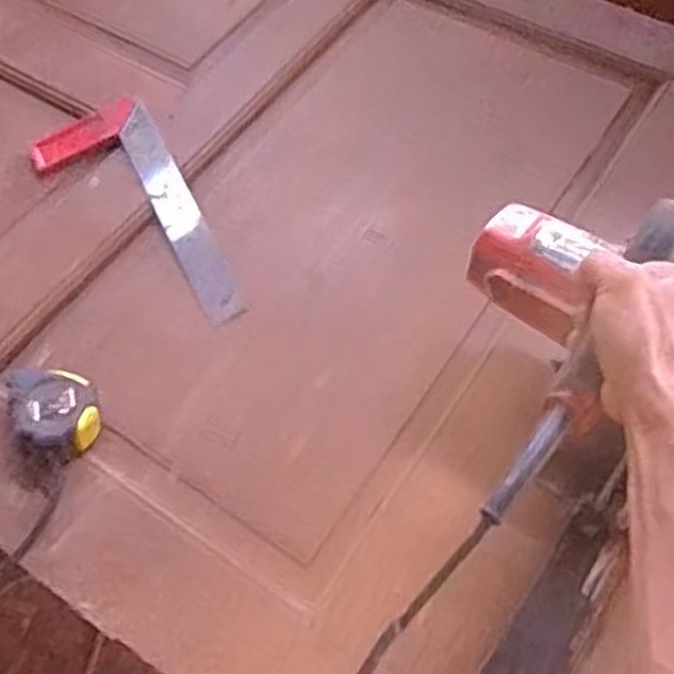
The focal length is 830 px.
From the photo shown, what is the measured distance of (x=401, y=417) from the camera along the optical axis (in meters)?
0.698

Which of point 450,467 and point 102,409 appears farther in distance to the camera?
point 102,409

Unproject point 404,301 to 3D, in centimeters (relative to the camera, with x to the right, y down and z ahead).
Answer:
(6.2, -3.3, 75.7)

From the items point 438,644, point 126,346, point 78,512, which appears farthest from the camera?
point 126,346

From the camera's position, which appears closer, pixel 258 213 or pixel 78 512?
pixel 78 512

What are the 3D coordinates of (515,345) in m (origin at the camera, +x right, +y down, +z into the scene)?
(0.154, 0.007, 0.706)

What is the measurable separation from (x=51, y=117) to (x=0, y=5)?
212mm

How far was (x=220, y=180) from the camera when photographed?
843 millimetres

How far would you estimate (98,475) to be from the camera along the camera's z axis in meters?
0.706

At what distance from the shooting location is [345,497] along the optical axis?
67.6 cm

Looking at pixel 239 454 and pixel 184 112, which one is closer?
pixel 239 454

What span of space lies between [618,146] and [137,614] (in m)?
0.596

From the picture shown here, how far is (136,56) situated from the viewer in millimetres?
933

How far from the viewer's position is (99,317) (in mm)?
785

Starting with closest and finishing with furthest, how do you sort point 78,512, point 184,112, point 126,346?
point 78,512, point 126,346, point 184,112

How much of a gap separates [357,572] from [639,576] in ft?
0.881

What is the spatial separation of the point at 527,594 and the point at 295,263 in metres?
0.361

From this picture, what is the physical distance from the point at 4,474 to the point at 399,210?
0.406 meters

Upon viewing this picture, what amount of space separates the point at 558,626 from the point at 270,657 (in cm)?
20.1

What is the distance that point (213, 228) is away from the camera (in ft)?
2.678

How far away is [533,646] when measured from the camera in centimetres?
57.5

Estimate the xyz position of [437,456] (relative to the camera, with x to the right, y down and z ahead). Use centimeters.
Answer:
(8.1, 9.3, 67.2)

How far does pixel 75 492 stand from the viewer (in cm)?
69.7
